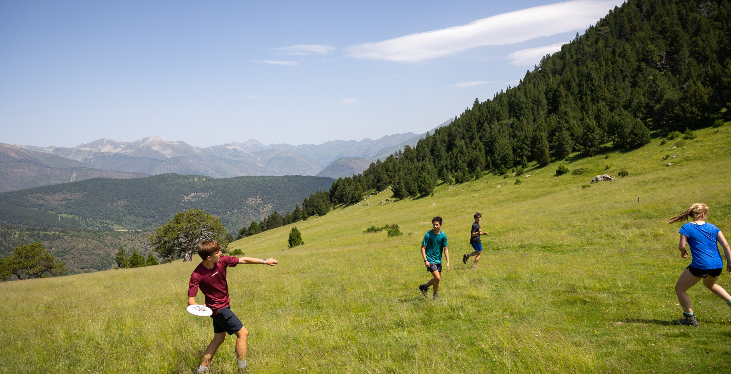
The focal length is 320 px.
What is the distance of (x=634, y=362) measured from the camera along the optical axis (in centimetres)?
499

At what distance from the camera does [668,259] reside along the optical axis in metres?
12.6

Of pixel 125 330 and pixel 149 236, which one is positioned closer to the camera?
pixel 125 330

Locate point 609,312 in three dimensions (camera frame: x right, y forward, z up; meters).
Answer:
(5.89, 7.72, -3.03)

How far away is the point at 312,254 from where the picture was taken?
2816 centimetres

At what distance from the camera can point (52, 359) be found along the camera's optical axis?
21.7ft

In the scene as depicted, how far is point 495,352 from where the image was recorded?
5.68 m

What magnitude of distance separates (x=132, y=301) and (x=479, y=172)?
71.0m

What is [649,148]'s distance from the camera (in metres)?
50.9

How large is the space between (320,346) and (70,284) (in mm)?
24213

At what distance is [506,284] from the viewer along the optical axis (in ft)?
37.3

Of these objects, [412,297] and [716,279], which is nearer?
[716,279]

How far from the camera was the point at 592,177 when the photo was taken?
158ft

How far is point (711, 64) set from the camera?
234 ft

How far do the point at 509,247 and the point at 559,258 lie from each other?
483 centimetres

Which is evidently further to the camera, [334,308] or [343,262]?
[343,262]

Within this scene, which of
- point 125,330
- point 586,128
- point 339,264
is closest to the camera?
point 125,330

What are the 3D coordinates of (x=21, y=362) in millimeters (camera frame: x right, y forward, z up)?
(-7042, 6535, -3587)

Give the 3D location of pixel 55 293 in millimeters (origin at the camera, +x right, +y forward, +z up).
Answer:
(-16404, 16922, -5642)

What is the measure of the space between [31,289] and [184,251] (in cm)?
2993

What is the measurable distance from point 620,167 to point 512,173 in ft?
67.5

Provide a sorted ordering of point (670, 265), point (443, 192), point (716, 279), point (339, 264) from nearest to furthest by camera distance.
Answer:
point (716, 279), point (670, 265), point (339, 264), point (443, 192)

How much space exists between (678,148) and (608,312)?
5489 cm
